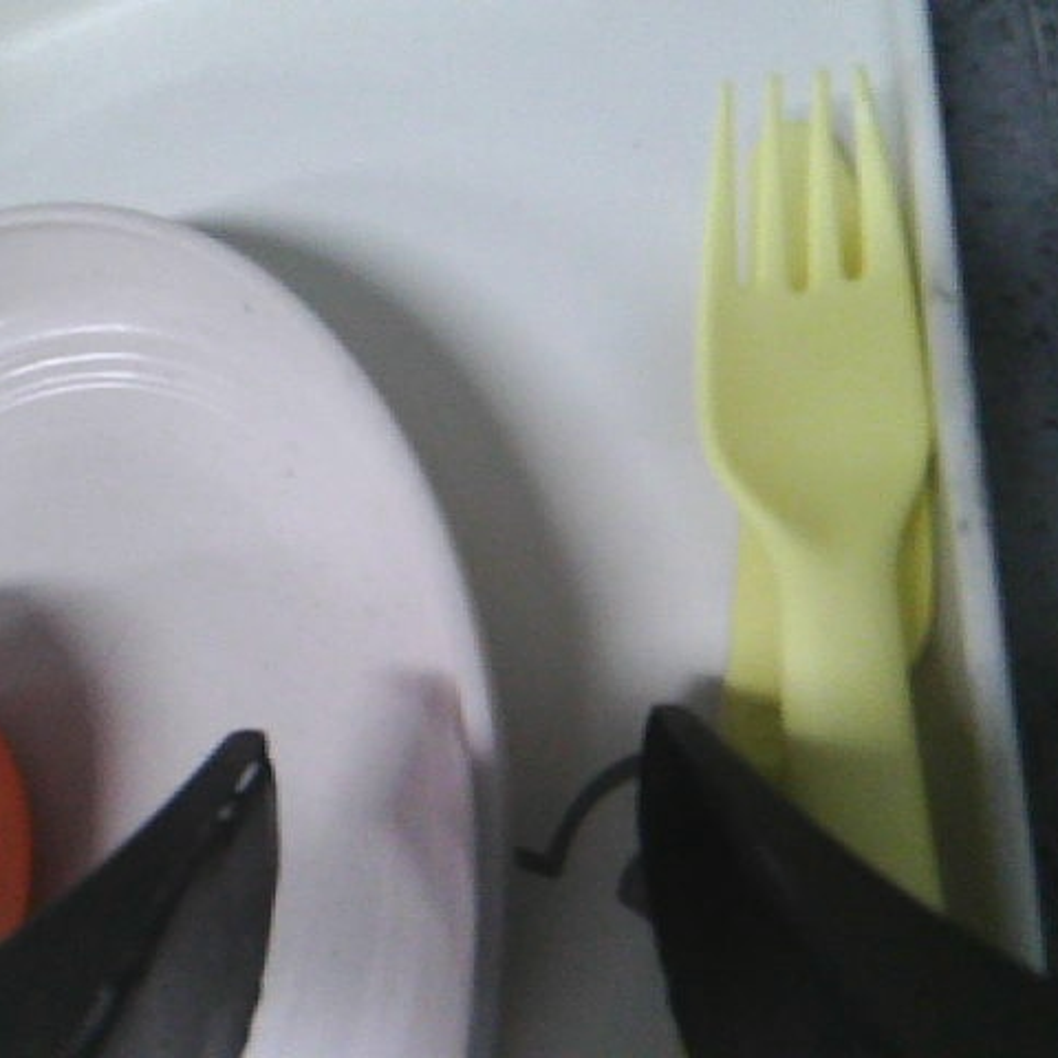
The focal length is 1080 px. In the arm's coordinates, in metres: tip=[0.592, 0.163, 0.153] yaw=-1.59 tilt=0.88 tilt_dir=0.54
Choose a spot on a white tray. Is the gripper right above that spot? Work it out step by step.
White tray: at (468, 177)
Where the gripper would land: (525, 805)
Gap right in the image ≈ -0.007 m
Gap up in the image ≈ 0.095 m
Image right, in the arm's axes = (cos(yaw), sin(yaw)) = (cos(-1.59), sin(-1.59)) = (-0.019, -1.000)
Image up, in the arm's axes = (-sin(yaw), cos(yaw)) = (1.000, -0.019)
Move = gap right × image right + gap up × image up = -0.007 × (-0.019, -1.000) + 0.095 × (1.000, -0.019) = (0.095, 0.005) m
Target = tip + move = (0.592, 0.163) + (0.095, 0.005) = (0.687, 0.168) m
Distance to move = √(0.095² + 0.005²) = 0.095 m
Lined up (within 0.02 m)? 0.095 ≥ 0.02, so no
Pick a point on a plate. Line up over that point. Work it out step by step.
Plate: at (71, 463)
Where the gripper would land: (525, 805)
Gap right in the image ≈ -0.088 m
Gap up in the image ≈ 0.065 m
Image right, in the arm's axes = (cos(yaw), sin(yaw)) = (cos(-1.59), sin(-1.59)) = (-0.019, -1.000)
Image up, in the arm's axes = (-sin(yaw), cos(yaw)) = (1.000, -0.019)
Move = gap right × image right + gap up × image up = -0.088 × (-0.019, -1.000) + 0.065 × (1.000, -0.019) = (0.067, 0.087) m
Target = tip + move = (0.592, 0.163) + (0.067, 0.087) = (0.659, 0.250) m
Distance to move = √(0.067² + 0.087²) = 0.110 m
Lined up before the move (within 0.02 m)? 0.110 ≥ 0.02, so no
